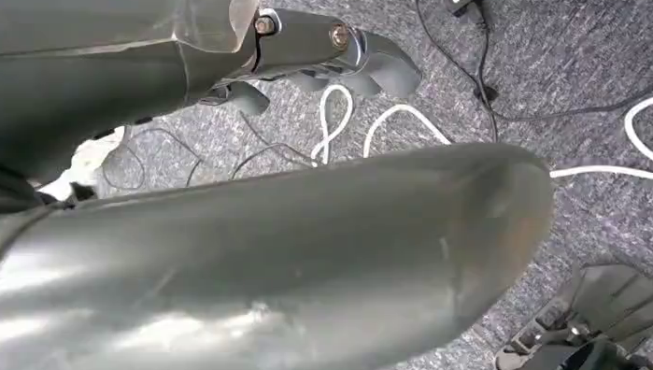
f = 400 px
please estimate depth for point [612, 8]
Use cm. about 49.8 centimeters
please estimate depth for point [520, 311]
Use cm. about 56.6 centimeters
please estimate depth for point [556, 318]
Use cm. about 52.3 centimeters
please estimate depth for point [505, 42]
Use cm. about 57.0 centimeters
please estimate depth for point [282, 98]
Use cm. about 82.3 centimeters
